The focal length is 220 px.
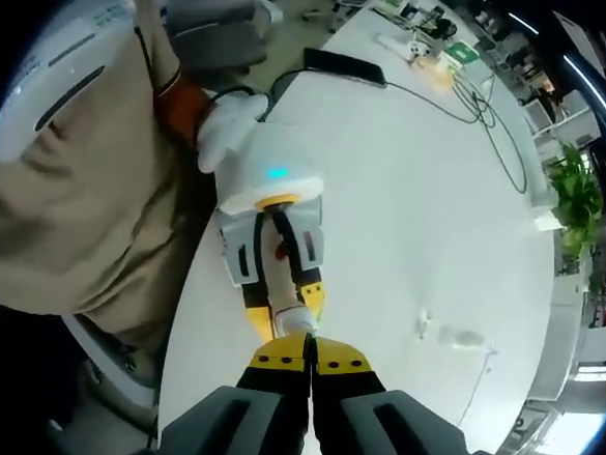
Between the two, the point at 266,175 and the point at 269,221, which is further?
the point at 269,221

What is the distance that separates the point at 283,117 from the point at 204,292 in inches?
9.48

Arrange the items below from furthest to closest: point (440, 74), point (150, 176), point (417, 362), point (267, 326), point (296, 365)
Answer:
1. point (440, 74)
2. point (417, 362)
3. point (150, 176)
4. point (267, 326)
5. point (296, 365)

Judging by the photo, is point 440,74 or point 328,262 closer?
point 328,262

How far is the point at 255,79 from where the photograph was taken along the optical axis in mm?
1090

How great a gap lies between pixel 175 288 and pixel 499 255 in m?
0.604

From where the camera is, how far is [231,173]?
0.397 ft

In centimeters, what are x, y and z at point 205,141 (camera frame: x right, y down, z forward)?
(-5.8, -5.1, 11.4)

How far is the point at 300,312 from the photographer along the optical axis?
0.492 feet

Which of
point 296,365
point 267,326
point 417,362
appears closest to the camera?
point 296,365

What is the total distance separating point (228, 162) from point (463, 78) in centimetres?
90.1

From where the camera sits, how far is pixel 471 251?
314mm

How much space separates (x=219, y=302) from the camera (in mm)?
213

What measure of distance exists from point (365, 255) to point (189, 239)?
0.730 ft

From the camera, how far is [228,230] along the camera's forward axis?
0.177 metres

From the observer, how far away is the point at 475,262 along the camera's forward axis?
12.29 inches

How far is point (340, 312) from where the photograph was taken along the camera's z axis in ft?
0.787

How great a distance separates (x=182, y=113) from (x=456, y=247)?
0.477 meters

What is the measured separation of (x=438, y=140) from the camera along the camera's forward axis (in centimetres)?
35.1

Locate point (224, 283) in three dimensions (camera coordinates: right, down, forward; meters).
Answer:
(-0.084, 0.059, 0.219)

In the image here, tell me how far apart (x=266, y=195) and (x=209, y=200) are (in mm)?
198

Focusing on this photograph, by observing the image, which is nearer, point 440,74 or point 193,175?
point 193,175

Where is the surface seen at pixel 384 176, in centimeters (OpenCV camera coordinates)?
(11.6, -7.3, 29.3)
